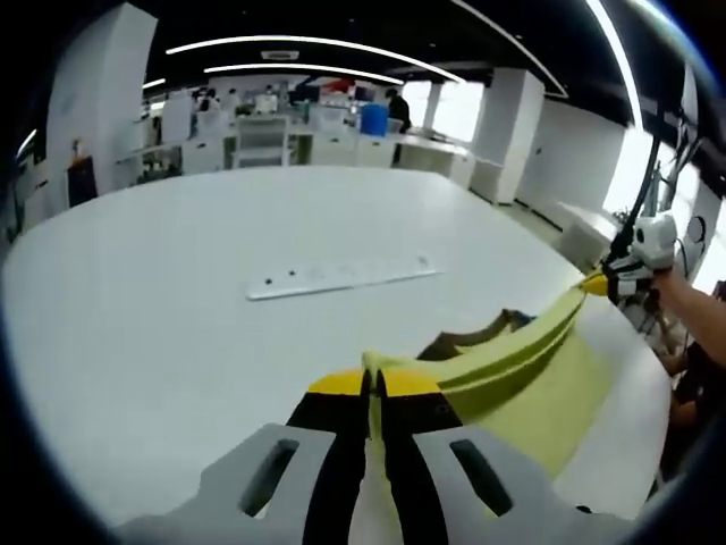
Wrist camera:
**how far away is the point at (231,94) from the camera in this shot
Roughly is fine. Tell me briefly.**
4.1 meters, roughly.

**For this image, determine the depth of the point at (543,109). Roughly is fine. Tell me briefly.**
Roughly 3.1 meters.

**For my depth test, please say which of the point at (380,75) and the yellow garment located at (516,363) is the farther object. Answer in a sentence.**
I'd go with the point at (380,75).

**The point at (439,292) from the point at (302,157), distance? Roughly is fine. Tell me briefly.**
Roughly 2.3 meters.

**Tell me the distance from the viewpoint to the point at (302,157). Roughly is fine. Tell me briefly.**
About 2.2 meters from the camera.

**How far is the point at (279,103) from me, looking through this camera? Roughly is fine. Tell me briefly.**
4.5 meters, roughly.

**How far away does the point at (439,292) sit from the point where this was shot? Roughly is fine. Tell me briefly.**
0.3 meters from the camera.

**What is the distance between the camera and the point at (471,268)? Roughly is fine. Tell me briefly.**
Somewhere near 0.4 meters.

